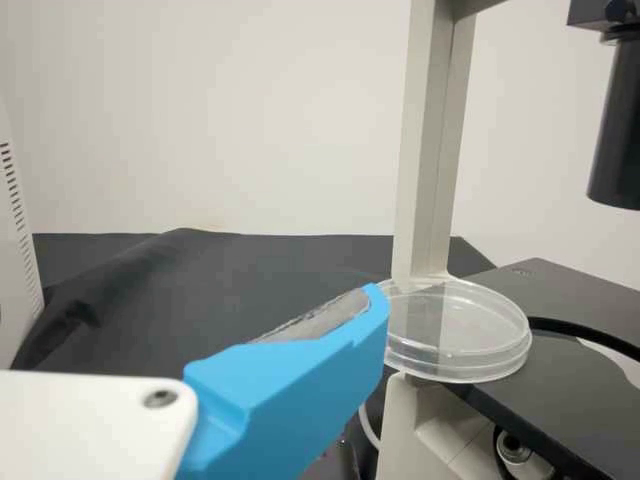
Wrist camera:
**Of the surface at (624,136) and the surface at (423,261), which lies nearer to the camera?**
surface at (624,136)

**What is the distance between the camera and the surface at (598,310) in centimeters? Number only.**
26.9

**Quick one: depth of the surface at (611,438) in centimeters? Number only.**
17.4

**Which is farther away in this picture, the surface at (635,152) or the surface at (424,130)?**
surface at (424,130)

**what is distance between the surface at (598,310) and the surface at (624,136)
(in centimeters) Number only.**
12.1

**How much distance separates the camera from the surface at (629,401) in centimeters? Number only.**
19.3

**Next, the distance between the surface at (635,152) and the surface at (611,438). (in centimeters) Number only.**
12.1

